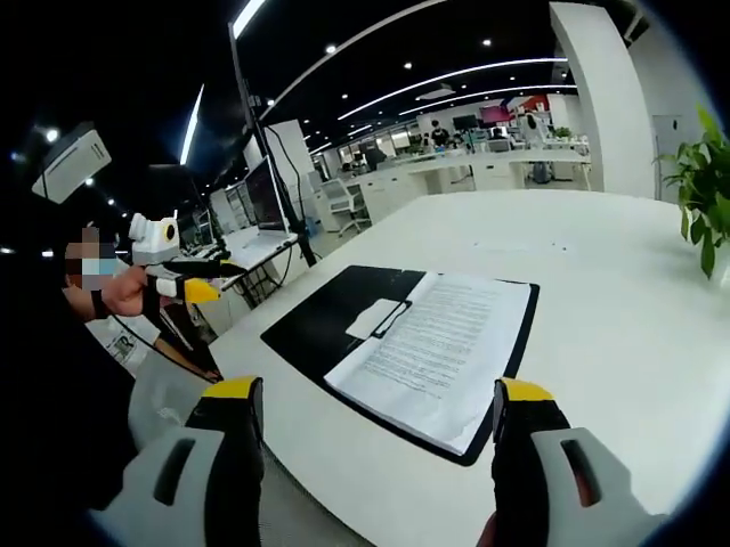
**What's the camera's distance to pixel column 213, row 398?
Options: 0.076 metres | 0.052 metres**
0.076 metres

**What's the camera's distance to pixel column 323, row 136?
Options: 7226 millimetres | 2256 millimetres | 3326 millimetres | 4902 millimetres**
4902 millimetres

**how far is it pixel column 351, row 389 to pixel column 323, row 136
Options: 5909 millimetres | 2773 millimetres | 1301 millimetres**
5909 millimetres

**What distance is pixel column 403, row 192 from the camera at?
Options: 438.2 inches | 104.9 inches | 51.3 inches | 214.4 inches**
104.9 inches

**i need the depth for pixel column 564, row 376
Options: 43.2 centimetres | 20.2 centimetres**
20.2 centimetres

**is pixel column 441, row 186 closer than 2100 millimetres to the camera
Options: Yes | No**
No

